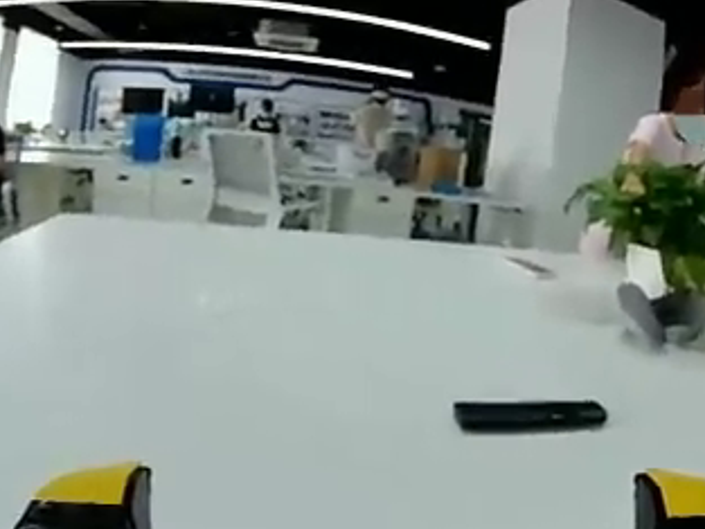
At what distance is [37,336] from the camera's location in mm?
434

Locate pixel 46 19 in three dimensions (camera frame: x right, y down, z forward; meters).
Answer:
(-3.649, -2.734, 4.127)

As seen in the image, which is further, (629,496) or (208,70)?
(208,70)

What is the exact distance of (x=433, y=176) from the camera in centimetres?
308.6

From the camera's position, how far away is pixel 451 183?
3.10 m

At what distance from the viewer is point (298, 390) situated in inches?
16.96

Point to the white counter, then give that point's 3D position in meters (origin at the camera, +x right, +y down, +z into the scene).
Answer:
(217, 356), at (-0.141, 0.096, 0.474)

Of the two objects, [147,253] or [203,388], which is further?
[147,253]

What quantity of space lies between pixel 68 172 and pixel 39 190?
23.6 cm

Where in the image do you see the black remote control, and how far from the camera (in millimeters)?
[530,417], 390 millimeters

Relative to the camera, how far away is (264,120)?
4475 mm

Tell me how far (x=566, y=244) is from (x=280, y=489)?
3.07m

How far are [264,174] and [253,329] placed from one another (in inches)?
63.16

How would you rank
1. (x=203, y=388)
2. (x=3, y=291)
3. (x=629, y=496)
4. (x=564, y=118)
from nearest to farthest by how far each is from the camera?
(x=629, y=496) → (x=203, y=388) → (x=3, y=291) → (x=564, y=118)

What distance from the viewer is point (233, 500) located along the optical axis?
0.28m

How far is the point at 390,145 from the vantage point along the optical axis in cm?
343.0

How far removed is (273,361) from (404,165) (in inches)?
118.70

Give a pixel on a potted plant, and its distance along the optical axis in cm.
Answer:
[679,221], 63.8 cm

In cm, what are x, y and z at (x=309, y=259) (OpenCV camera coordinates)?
(-8.2, -0.8, 91.0)

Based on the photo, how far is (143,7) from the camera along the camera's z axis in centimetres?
429.8
